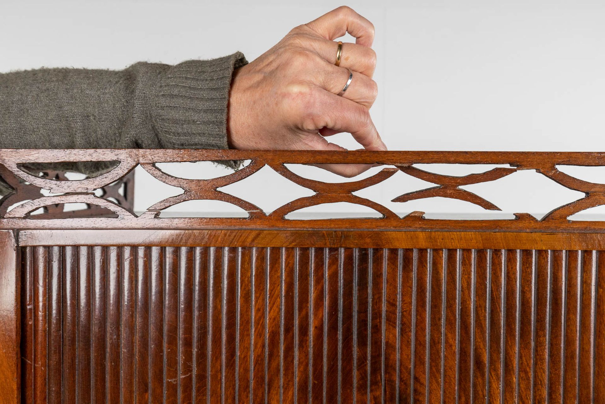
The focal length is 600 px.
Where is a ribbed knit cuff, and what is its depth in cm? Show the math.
Pixel: (195, 103)
Opposite edges: (175, 148), (218, 58)
Size in pixels = √((218 - 175)² + (148 - 58)²) = 100 px
Real size ≈ 7.6 cm
Depth = focal length × real size / size in pixels = 600 × 7.6 / 100 = 45.6 cm
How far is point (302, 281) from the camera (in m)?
0.464
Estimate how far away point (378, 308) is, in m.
0.461
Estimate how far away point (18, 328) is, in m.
0.453
